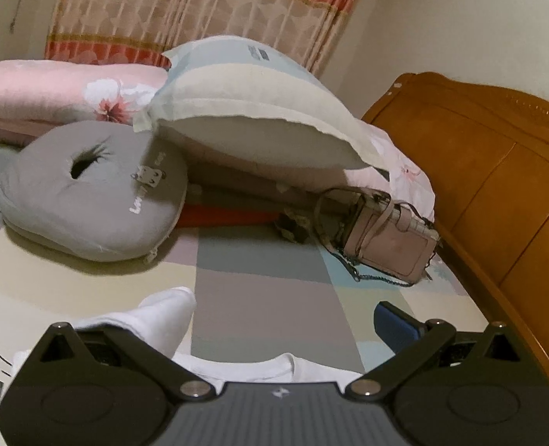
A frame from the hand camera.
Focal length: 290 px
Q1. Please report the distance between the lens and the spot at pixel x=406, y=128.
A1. It's about 116.5cm away.

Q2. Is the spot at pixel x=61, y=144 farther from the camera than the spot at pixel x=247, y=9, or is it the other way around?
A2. Looks like the spot at pixel x=247, y=9.

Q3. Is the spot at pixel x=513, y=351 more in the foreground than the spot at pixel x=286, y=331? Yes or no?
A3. Yes

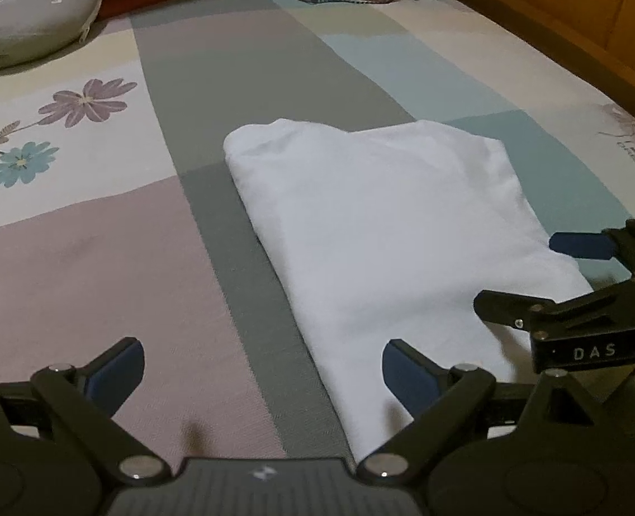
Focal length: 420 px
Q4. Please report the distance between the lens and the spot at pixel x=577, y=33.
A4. It's about 58.7cm away.

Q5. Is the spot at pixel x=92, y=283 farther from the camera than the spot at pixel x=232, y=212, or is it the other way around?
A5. Looks like the spot at pixel x=232, y=212.

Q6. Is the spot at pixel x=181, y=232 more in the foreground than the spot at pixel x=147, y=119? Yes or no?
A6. Yes

